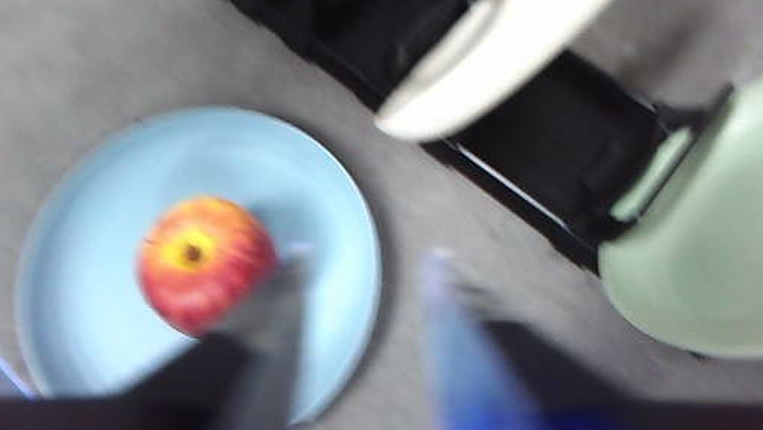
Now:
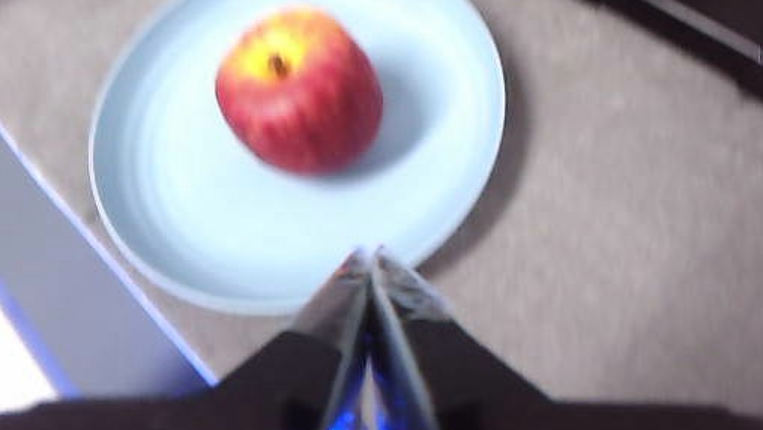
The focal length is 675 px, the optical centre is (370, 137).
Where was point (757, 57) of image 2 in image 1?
[564, 228]
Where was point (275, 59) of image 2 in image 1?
[189, 249]
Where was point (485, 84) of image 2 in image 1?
[362, 245]
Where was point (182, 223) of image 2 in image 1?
[105, 372]
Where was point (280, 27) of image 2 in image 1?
[192, 221]
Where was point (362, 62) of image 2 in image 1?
[264, 244]
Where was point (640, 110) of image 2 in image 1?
[480, 262]
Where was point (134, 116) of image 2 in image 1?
[54, 270]
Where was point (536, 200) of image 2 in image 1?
[401, 342]
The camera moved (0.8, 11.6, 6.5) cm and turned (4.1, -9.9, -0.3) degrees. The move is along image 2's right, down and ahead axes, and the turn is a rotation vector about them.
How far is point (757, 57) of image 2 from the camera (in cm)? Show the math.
In image 1: (564, 228)
Lens distortion: small
Corrected for the turn = (564, 228) rotated by (-4.1, 9.9, 0.3) degrees = (701, 287)
Disparity in y = 287 - 57 = 230 px
Pixels from centre = 287 - 137 = 150 px
Depth = (focal length * move down - pixels from centre * move ahead) / disparity = (675 * 11.6 - 150 * 6.5) / 230 = (7830 - 975) / 230 = 6855 / 230 = 29.8 cm
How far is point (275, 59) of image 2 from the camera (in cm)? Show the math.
In image 1: (189, 249)
Lens distortion: small
Corrected for the turn = (189, 249) rotated by (-4.1, 9.9, 0.3) degrees = (307, 295)
Disparity in y = 295 - 59 = 236 px
Pixels from centre = 295 - 137 = 158 px
Depth = (focal length * move down - pixels from centre * move ahead) / disparity = (675 * 11.6 - 158 * 6.5) / 236 = (7830 - 1027) / 236 = 6803 / 236 = 28.8 cm
